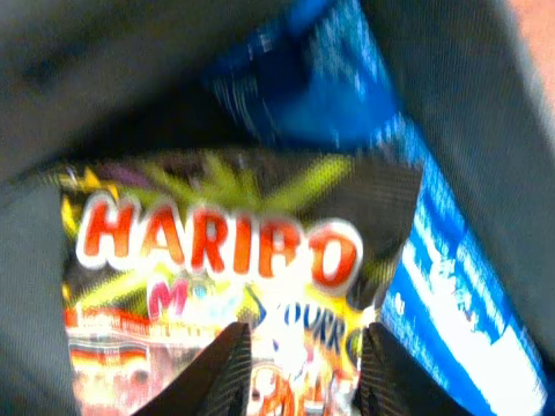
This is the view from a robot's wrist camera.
(1) What's the distance to the surface at (223, 363) from the camera position? Reply in plain English.
Solution: The surface at (223, 363) lies at roughly 7.0 cm from the camera.
(2) Measured from the camera, is the surface at (308, 112) farther than the surface at (59, 213)? Return a boolean.
Solution: False
(3) Out of the surface at (142, 302) and the surface at (229, 359), which is closer in? Reply in plain English.
Solution: Out of the surface at (142, 302) and the surface at (229, 359), closest to the camera is the surface at (229, 359).
(4) Measure the surface at (142, 302) to the surface at (318, 267), straight line. Reply in plain English.
Solution: The surface at (318, 267) lies at a distance from the surface at (142, 302) of about 6.4 cm.
(5) Tell me the distance from the viewpoint to the surface at (318, 267). Reply in plain English.
Solution: Measured from the camera, the surface at (318, 267) is 12.3 cm away.
(6) How far away from the viewer does the surface at (199, 207) sit? Reply in plain English.
Solution: The surface at (199, 207) appears at a camera distance of 12.7 cm.
(7) The surface at (59, 213) and the surface at (229, 359): distance? Reply in plain English.
Solution: From the surface at (59, 213) to the surface at (229, 359) it is 10.2 cm.
(8) How far would I have to move to get from the surface at (308, 112) to the surface at (199, 207) in a straight line? Reply in plain English.
Solution: The segment joining the surface at (308, 112) and the surface at (199, 207) has a length of 4.8 cm.
